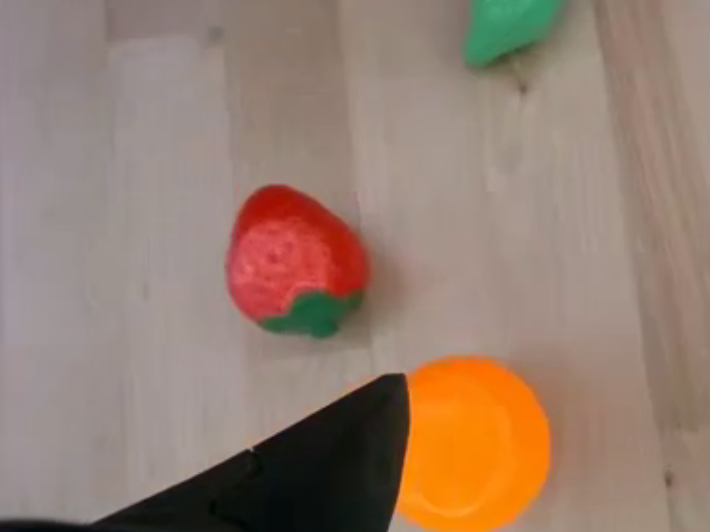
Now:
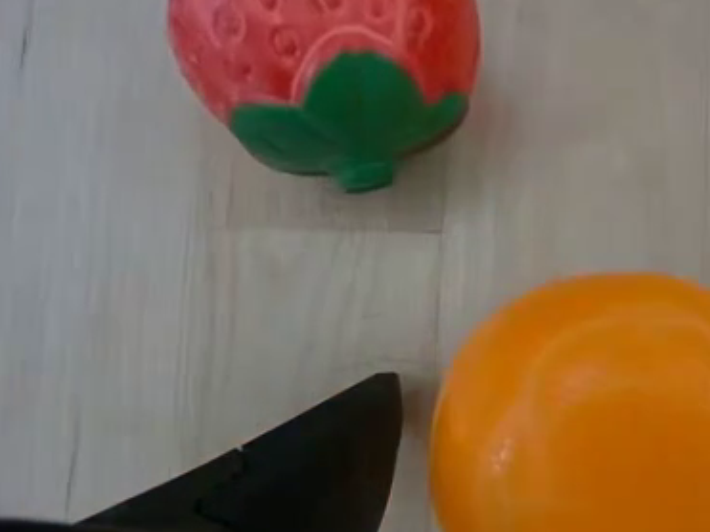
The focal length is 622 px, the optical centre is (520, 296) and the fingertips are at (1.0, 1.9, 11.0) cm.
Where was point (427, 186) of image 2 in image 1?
[361, 324]
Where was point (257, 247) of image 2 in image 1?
[280, 369]
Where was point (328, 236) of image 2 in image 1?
[316, 357]
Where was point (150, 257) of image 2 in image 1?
[226, 383]
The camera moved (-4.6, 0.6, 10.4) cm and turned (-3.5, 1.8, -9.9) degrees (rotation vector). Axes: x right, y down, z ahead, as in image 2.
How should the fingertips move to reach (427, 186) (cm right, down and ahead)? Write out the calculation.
In image 1: (361, 324)
Lens distortion: small
With the camera's turn undone = (361, 324) rotated by (3.5, -1.8, 9.9) degrees = (341, 257)
Shift in x = 341 - 427 = -86 px
Pixels from centre = 341 - 520 = -179 px
Depth = (focal length * move right - pixels from centre * move ahead) / shift = (622 * (-4.6) - (-179) * 10.4) / (-86) = (-2861.2 - (-1861.6)) / (-86) = -999.6 / (-86) = 11.6 cm
Right of the camera = (x - centre x) * depth / focal length = (427 - 520) * 11.6 / 622 = -1.7 cm
Down from the camera = (y - centre y) * depth / focal length = (186 - 296) * 11.6 / 622 = -2.1 cm
Offset = (right, down, depth) - fingertips = (-1.7, -2.1, 11.6) - (1.0, 1.9, 11.0) = (-2.7, -4.0, 0.6) cm
Between the fingers? no
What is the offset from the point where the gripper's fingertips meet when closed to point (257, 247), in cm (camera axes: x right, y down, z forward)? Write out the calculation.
In image 1: (280, 369)
Lens distortion: small
With the camera's turn undone = (280, 369) rotated by (3.5, -1.8, 9.9) degrees = (252, 287)
Shift in y = 287 - 247 = 40 px
Pixels from centre = 287 - 296 = -9 px
Depth = (focal length * move down - pixels from centre * move ahead) / shift = (622 * 0.6 - (-9) * 10.4) / 40 = (373.2 - (-93.6)) / 40 = 466.8 / 40 = 11.7 cm
Right of the camera = (x - centre x) * depth / focal length = (257 - 520) * 11.7 / 622 = -4.9 cm
Down from the camera = (y - centre y) * depth / focal length = (247 - 296) * 11.7 / 622 = -0.9 cm
Offset = (right, down, depth) - fingertips = (-4.9, -0.9, 11.7) - (1.0, 1.9, 11.0) = (-5.9, -2.8, 0.7) cm
Between the fingers? no
